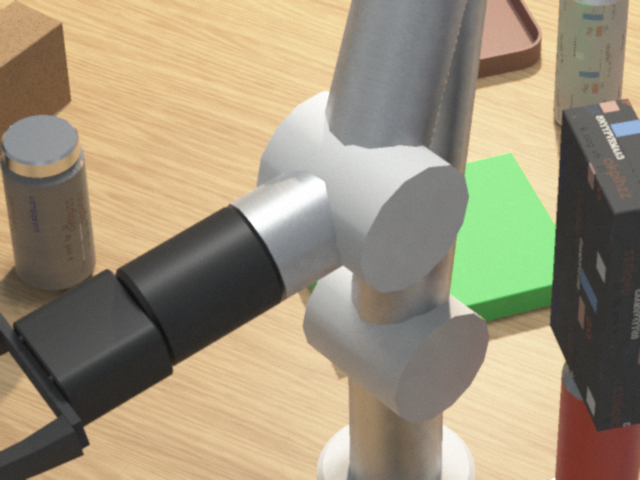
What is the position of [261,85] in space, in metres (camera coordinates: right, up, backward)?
(-0.047, 0.125, -1.983)

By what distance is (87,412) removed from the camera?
1.289 meters

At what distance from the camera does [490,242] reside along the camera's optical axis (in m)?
1.806

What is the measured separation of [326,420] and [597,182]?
0.404 m

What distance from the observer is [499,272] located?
178.2cm

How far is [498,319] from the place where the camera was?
5.829ft

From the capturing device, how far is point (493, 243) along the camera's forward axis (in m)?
1.806

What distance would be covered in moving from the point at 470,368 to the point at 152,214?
16.16 inches

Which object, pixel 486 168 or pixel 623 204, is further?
pixel 486 168

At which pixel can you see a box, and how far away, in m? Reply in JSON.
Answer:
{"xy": [599, 259], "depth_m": 1.390}

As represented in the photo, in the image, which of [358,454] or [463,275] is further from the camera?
[463,275]

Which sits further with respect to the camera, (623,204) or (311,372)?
(311,372)

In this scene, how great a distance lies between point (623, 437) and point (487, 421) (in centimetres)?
20.9

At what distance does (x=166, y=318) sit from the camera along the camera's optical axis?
129.1 centimetres

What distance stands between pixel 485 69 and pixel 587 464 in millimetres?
535

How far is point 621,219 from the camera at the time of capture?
1.348 meters

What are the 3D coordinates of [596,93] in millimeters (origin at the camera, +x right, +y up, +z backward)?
(214, 113, -1895)

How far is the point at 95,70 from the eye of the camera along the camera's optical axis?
2002mm
